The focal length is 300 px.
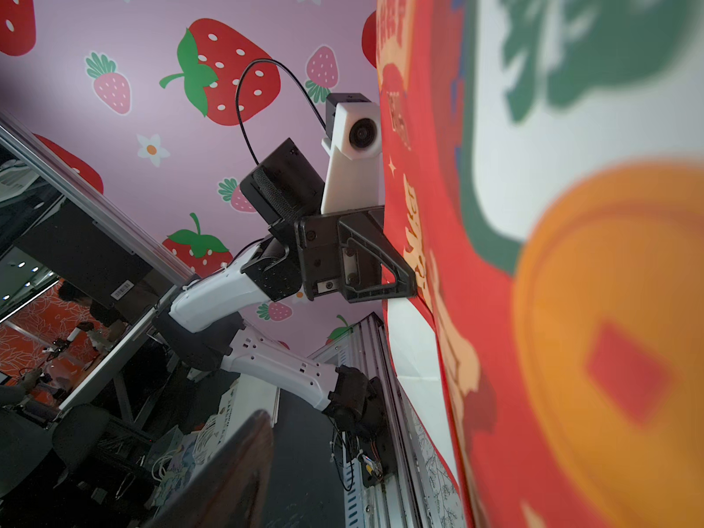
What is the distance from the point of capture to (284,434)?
0.778m

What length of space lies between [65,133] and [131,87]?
16.8 cm

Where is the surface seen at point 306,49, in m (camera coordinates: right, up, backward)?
(-0.087, 0.395, -0.585)

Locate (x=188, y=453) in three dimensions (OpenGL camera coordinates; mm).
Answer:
(-564, -615, -1082)

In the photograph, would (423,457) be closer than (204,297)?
No

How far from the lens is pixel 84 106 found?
612 mm

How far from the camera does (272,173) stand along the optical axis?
0.279 m

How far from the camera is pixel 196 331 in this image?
447mm

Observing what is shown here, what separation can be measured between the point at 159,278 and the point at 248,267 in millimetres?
693

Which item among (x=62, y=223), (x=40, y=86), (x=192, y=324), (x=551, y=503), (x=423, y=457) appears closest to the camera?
(x=551, y=503)

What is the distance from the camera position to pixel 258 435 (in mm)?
85

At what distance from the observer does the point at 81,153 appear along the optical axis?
0.649m

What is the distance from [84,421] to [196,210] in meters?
2.236

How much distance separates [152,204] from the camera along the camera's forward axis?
0.703 meters

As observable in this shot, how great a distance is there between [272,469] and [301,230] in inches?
27.77

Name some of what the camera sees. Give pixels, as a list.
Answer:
- bag (549, 275)

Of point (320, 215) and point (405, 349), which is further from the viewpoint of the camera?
point (320, 215)

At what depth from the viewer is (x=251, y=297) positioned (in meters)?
0.390
